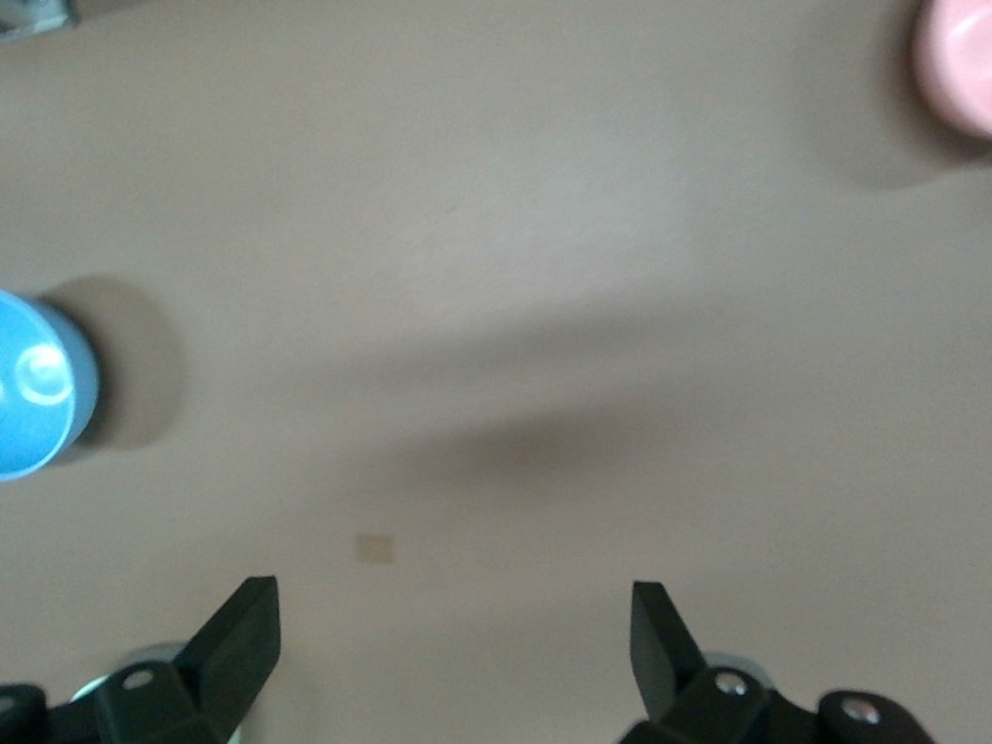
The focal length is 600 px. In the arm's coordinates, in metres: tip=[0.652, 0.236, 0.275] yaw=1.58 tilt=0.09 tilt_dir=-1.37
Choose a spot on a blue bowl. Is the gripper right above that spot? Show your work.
Blue bowl: pixel (50, 380)
Going straight down, the gripper lands at: (514, 405)
Error right in the image ~ -0.352 m
Error up in the image ~ 0.022 m
Image right, in the arm's axes = (cos(yaw), sin(yaw)) = (cos(1.58), sin(1.58)) = (-0.009, 1.000)
Image up, in the arm's axes = (-sin(yaw), cos(yaw)) = (-1.000, -0.009)
Move = error right * image right + error up * image up = -0.352 * (-0.009, 1.000) + 0.022 * (-1.000, -0.009) = (-0.019, -0.352) m
Target = tip + move = (0.652, 0.236) + (-0.019, -0.352) = (0.633, -0.116) m
Distance to move = sqrt((-0.019)**2 + (-0.352)**2) = 0.353 m
Lined up (within 0.02 m)? 0.353 >= 0.02, so no
